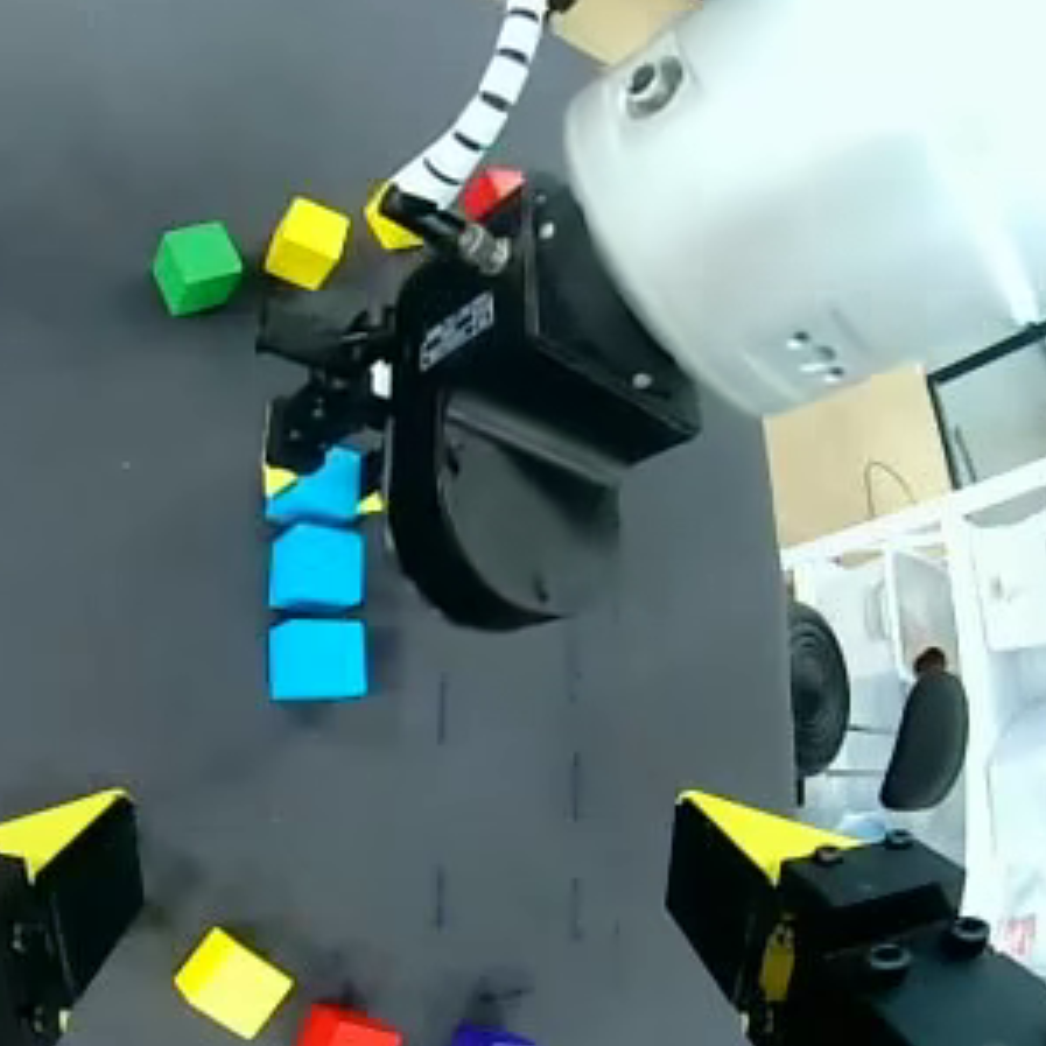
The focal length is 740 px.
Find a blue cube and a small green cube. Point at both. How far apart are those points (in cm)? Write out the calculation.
Blue cube: pixel (313, 648), depth ~ 28.8 cm
Small green cube: pixel (194, 271), depth ~ 30.2 cm
Offset in the image plane ~ 17.3 cm
Depth offset = 30.2 - 28.8 = 1.4 cm
Total distance = sqrt(offset in the image plane**2 + depth offset**2) = sqrt(17.3**2 + 1.4**2) = 17.4 cm
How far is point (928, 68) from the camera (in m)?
0.081
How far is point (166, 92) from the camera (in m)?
0.352
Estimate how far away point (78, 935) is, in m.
0.079
